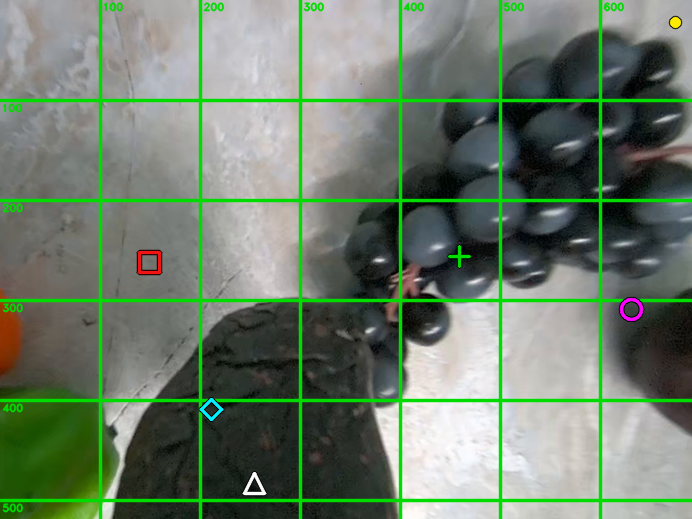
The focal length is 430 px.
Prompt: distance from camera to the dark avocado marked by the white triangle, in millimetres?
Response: The camera depth at the dark avocado marked by the white triangle is 63mm.

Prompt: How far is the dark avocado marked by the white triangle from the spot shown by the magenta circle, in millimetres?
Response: distance from the dark avocado marked by the white triangle to the spot shown by the magenta circle is roughly 222mm

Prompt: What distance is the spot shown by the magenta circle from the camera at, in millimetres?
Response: The z-distance from the camera to the spot shown by the magenta circle is 235mm.

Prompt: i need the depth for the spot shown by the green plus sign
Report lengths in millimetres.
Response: Looking through the camera, the spot shown by the green plus sign is about 151mm away.

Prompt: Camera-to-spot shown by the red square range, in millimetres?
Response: The spot shown by the red square sits 143mm from the camera.

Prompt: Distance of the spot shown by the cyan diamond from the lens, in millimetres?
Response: The photo places the spot shown by the cyan diamond at a depth of 68mm.

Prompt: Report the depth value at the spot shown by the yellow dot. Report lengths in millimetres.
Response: The spot shown by the yellow dot lies at roughly 257mm from the camera.

